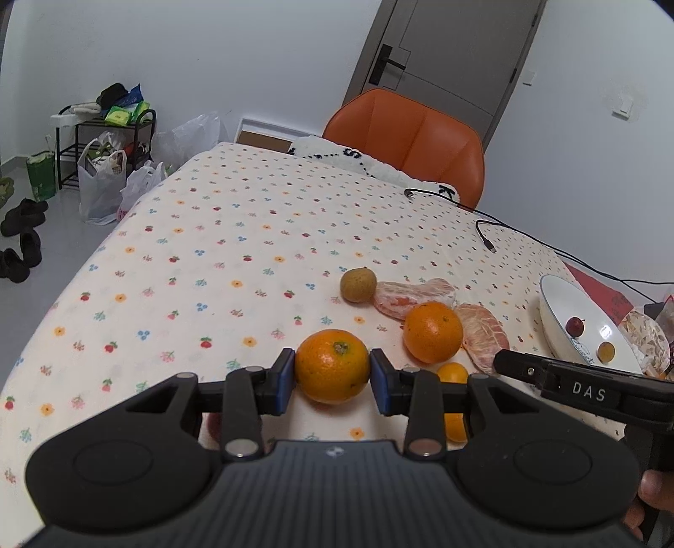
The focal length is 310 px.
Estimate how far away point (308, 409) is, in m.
0.152
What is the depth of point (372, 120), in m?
0.808
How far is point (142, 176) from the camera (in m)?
1.103
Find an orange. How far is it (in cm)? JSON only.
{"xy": [331, 366], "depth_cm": 13.5}
